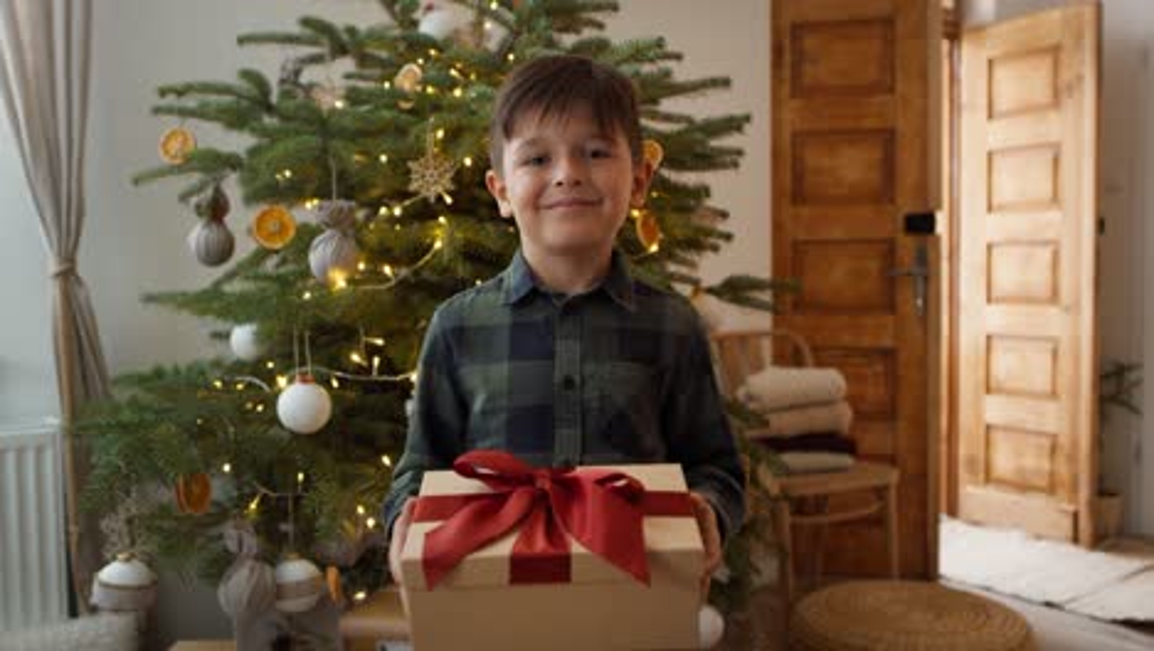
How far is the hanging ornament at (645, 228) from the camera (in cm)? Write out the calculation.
Endpoints: (640, 208), (654, 253)
Physical size ≈ 8.0 cm
Apparent size = √((654 − 640)² + (253 − 208)²) = 47 px
Focal length ≈ 1100 px
Depth = focal length × physical size ÷ apparent size = 1100 × 8.0 ÷ 47 = 187.2 cm
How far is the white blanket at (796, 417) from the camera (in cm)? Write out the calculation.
Endpoints: (752, 432), (851, 426)
Physical size ≈ 29.5 cm
Apparent size = √((851 − 752)² + (432 − 426)²) = 99 px
Depth = focal length × physical size ÷ apparent size = 1100 × 29.5 ÷ 99 = 327.8 cm
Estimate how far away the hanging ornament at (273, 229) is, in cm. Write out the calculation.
Endpoints: (250, 227), (296, 227)
Physical size ≈ 7.7 cm
Apparent size = 296 − 250 = 46 px
Depth = focal length × physical size ÷ apparent size = 1100 × 7.7 ÷ 46 = 184.1 cm
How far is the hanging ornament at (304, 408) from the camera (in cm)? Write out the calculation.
Endpoints: (304, 374), (304, 434)
Physical size ≈ 9.9 cm
Apparent size = 434 − 374 = 60 px
Depth = focal length × physical size ÷ apparent size = 1100 × 9.9 ÷ 60 = 181.5 cm
